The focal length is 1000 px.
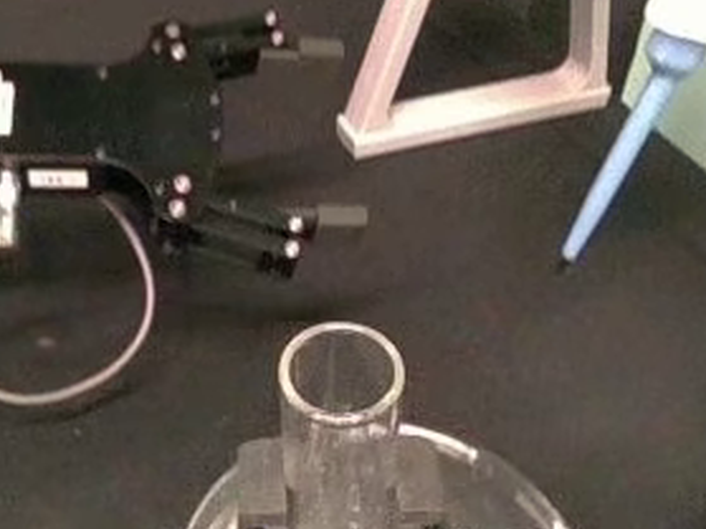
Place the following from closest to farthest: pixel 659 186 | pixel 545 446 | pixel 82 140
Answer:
pixel 82 140 → pixel 545 446 → pixel 659 186

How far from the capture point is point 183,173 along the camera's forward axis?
34.6cm

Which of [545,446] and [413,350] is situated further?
[413,350]

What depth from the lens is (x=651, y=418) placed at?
1.404 feet

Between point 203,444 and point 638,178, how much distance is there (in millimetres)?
282

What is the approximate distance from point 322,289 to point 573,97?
0.691ft

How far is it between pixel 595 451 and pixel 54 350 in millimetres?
224

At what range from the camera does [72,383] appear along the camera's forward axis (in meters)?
0.405

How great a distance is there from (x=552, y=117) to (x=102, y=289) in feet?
0.917

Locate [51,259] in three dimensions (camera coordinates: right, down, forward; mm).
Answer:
(-139, -2, 452)

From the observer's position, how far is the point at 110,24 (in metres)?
0.619

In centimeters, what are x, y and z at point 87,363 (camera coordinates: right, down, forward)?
(-11.1, 4.1, 41.3)

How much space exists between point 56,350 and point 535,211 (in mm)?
246

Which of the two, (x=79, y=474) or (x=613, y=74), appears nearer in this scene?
(x=79, y=474)

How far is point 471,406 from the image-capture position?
0.424 meters

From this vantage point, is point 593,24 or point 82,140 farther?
point 593,24

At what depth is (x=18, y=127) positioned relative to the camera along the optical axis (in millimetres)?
338

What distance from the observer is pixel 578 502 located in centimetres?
39.7

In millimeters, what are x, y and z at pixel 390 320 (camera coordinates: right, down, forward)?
(16, 24, 453)

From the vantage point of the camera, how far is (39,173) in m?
0.342

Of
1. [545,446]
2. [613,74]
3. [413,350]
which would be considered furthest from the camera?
[613,74]

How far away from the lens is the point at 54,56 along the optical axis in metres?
0.588

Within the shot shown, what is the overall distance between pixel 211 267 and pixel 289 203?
0.061 metres
